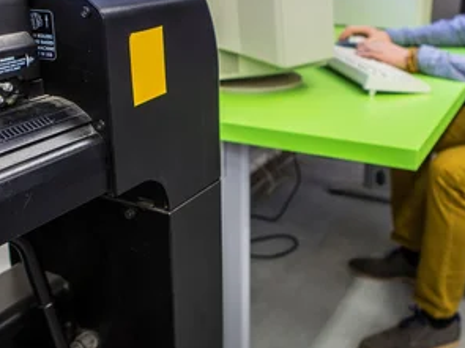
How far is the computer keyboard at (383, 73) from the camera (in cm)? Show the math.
Edges: (333, 49), (429, 92)
Actual span ~ 24.7 cm
Span in the image = sqrt((429 - 333)**2 + (92 - 49)**2) = 105 px
Focal length ~ 600 px
Depth = focal length * actual span / span in the image = 600 * 24.7 / 105 = 141.1 cm
